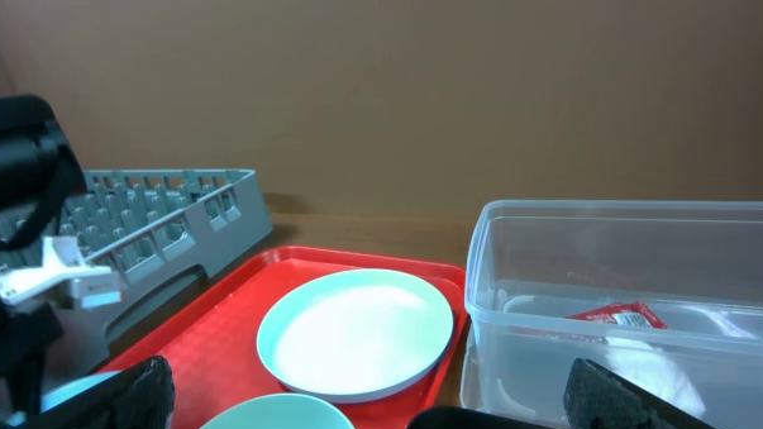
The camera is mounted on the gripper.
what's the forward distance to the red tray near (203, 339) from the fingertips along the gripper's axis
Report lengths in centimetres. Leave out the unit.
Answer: 26.2
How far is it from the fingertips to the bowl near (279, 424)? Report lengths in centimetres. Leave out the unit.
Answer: 21.7
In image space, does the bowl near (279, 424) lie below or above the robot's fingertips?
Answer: below
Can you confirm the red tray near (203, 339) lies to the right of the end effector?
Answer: no
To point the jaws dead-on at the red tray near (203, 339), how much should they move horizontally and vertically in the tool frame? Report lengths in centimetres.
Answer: left by 17.3, down by 21.0
